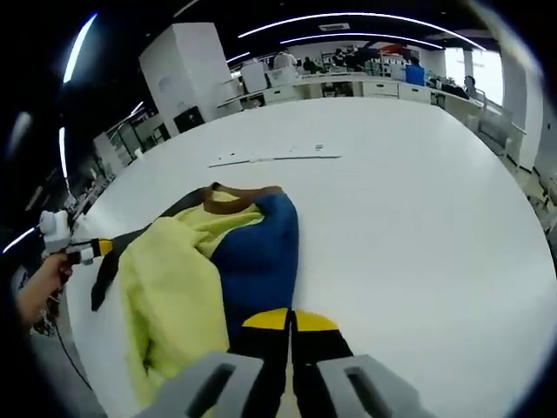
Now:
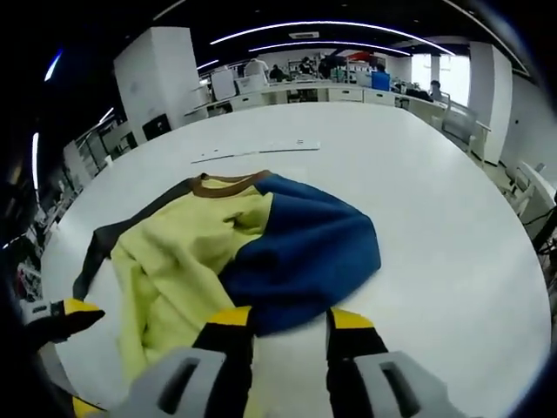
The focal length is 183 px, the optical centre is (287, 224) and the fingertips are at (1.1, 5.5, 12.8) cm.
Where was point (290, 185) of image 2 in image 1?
[288, 205]
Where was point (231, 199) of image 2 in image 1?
[232, 217]
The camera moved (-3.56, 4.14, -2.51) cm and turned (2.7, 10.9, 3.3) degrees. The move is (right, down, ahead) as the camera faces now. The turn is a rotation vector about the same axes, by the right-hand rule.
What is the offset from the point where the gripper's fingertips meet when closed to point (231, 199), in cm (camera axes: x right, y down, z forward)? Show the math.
In image 1: (232, 217)
Lens distortion: small
With the camera's turn undone = (232, 217) rotated by (-2.7, -10.9, -3.3) degrees = (191, 230)
Shift in x = 191 - 231 = -40 px
Pixels from centre = 191 - 287 = -96 px
Depth = (focal length * move right - pixels from centre * move ahead) / shift = (183 * (-3.56) - (-96) * (-2.51)) / (-40) = (-651.48 - 240.96) / (-40) = -892.44 / (-40) = 22.3 cm
Right of the camera: about -7.1 cm
Down from the camera: about -3.1 cm
Offset = (right, down, depth) - fingertips = (-7.1, -3.1, 22.3) - (1.1, 5.5, 12.8) = (-8.2, -8.6, 9.5) cm
Is that point where the fingertips would close? no
